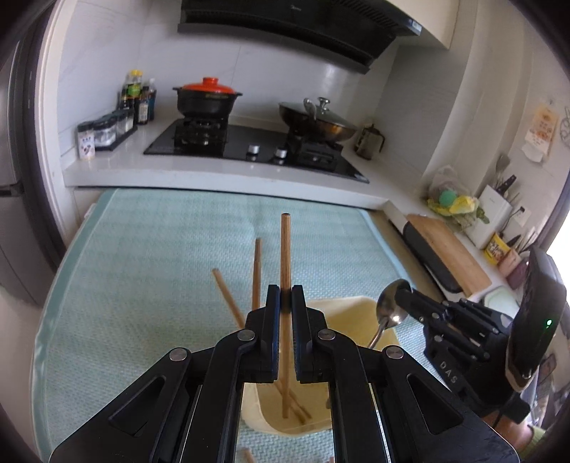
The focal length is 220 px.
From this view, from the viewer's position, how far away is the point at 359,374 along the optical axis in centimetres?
5.6

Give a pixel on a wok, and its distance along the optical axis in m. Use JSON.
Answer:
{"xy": [317, 121], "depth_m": 0.644}

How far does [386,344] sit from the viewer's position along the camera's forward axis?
0.208 meters

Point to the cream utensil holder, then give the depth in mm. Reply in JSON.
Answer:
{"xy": [341, 313], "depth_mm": 238}

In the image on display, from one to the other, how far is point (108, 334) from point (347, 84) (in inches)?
50.65

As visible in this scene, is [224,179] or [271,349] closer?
[271,349]

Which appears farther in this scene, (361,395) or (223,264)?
(223,264)

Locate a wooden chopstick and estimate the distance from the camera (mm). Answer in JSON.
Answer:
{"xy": [285, 249], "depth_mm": 146}

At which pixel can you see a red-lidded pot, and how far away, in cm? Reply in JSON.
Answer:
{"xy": [206, 96], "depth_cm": 56.1}

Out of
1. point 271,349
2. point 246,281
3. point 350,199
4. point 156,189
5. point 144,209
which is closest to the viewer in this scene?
point 271,349

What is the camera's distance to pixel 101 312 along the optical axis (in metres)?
0.235

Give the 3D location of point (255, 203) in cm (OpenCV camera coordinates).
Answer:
(-6.9, -8.1, 54.8)

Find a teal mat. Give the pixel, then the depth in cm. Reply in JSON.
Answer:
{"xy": [160, 256], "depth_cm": 35.3}

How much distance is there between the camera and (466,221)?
694mm

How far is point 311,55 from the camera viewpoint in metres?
0.776

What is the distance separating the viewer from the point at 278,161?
65.2 cm

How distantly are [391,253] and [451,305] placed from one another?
1.387 ft

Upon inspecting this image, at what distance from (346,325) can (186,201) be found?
0.434 metres

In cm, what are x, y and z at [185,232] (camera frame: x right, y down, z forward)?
(-19.7, -0.7, 41.5)

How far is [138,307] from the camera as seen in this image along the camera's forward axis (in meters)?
0.268

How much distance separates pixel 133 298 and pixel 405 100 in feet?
4.083

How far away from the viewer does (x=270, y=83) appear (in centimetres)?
85.0
